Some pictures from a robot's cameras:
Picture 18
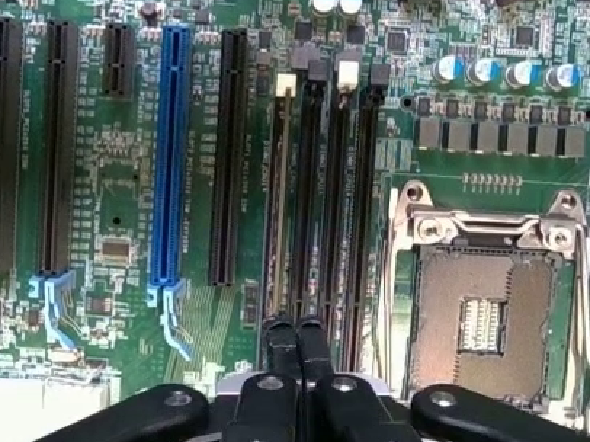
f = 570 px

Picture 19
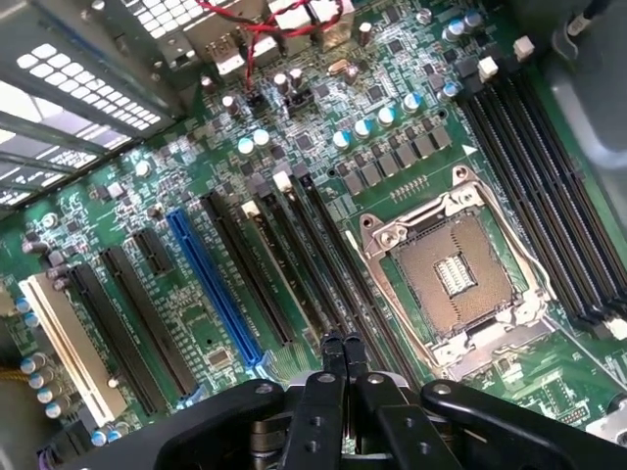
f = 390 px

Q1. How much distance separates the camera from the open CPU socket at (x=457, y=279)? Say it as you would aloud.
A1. Twenty-one centimetres.

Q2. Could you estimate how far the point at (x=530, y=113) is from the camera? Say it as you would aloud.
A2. Twenty centimetres.

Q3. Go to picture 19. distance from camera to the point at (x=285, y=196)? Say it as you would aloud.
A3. Twenty centimetres.

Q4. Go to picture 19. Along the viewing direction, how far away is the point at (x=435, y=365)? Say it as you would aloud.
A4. Twenty-one centimetres.

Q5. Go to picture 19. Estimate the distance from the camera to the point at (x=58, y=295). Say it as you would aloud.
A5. Twenty centimetres.

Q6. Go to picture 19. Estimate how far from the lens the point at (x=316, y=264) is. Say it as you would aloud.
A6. Twenty-one centimetres.

